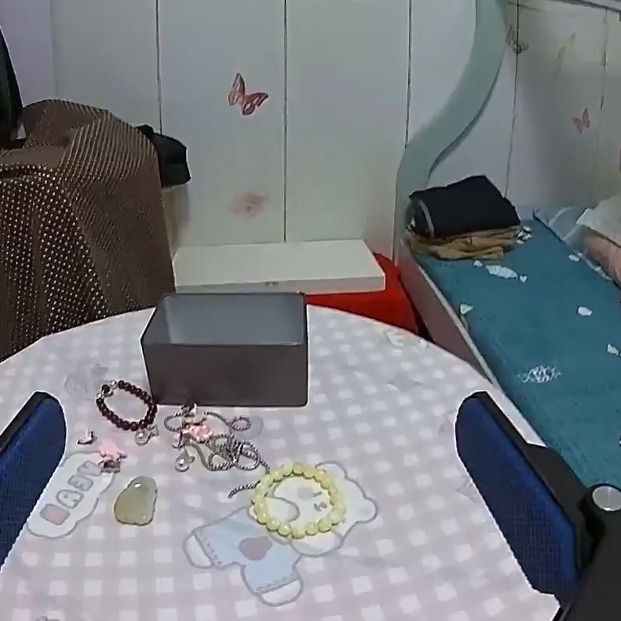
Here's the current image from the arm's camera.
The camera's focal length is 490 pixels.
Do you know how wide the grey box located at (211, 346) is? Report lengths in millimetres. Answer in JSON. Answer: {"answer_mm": 139}
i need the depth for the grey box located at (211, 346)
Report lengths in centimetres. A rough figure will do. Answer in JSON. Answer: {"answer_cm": 40}
